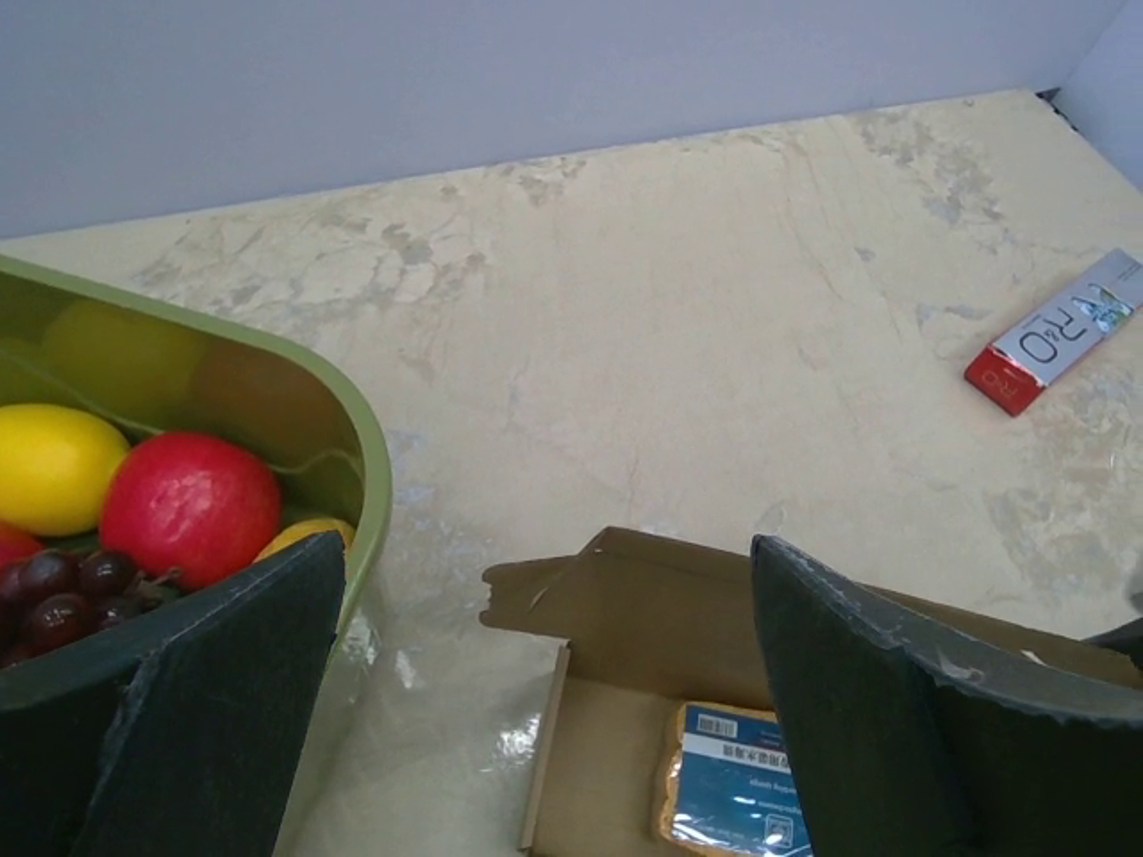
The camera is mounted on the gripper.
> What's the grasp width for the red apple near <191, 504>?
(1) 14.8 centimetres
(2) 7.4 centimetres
2
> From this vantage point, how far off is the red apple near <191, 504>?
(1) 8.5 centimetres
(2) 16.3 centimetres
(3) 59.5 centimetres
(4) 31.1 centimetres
4
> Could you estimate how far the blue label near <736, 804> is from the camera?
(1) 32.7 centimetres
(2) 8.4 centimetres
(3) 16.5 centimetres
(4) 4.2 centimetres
1
